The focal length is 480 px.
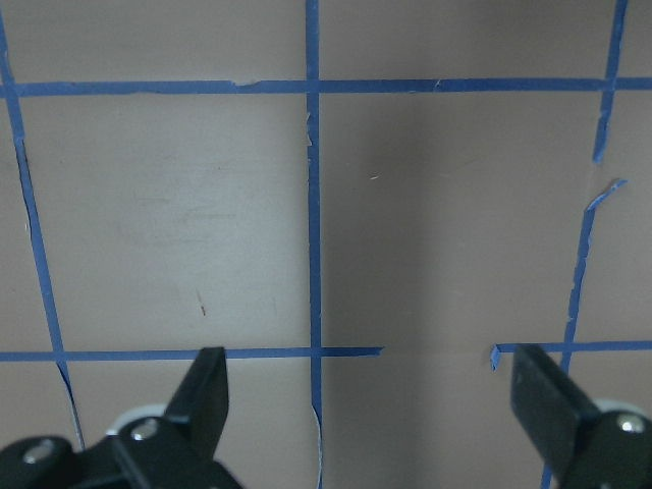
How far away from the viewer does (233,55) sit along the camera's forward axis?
36.7cm

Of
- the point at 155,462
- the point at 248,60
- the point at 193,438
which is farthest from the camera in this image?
the point at 248,60

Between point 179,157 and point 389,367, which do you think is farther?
point 389,367

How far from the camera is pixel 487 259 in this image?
1.389 feet

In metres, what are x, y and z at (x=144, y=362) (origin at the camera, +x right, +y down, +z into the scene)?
(-0.178, 0.111, 0.445)

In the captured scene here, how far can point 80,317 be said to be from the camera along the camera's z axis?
16.91 inches

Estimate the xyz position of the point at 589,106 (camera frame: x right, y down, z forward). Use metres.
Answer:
(0.207, -0.111, 0.386)

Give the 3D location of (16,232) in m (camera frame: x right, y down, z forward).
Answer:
(-0.270, -0.009, 0.404)

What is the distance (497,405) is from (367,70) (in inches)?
13.37

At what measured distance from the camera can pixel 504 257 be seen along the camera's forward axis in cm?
42.3

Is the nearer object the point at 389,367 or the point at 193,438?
the point at 193,438

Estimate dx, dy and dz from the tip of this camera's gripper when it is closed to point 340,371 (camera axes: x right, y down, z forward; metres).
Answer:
(-0.005, 0.084, 0.295)

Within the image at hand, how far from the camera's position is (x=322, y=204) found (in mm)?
404

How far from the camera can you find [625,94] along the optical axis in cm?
38.4

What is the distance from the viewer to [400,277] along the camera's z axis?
427 millimetres

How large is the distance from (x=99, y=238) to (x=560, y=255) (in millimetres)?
403

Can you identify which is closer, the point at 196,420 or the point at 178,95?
the point at 196,420

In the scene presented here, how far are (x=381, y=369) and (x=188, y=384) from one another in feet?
1.165

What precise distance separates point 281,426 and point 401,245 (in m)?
0.218

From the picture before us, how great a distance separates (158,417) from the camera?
10.6 centimetres

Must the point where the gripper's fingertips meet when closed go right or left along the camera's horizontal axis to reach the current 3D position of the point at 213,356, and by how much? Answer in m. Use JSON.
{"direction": "left", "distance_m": 0.046}

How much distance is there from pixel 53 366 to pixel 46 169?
0.186m

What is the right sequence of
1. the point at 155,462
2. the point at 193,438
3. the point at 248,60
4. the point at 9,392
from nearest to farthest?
the point at 155,462, the point at 193,438, the point at 248,60, the point at 9,392

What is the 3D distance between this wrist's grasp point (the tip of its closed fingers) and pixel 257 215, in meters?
0.265

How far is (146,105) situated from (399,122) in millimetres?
202

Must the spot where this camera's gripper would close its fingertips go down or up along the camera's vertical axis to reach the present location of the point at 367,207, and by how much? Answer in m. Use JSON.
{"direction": "up", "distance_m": 0.069}

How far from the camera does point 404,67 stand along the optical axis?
0.374 m
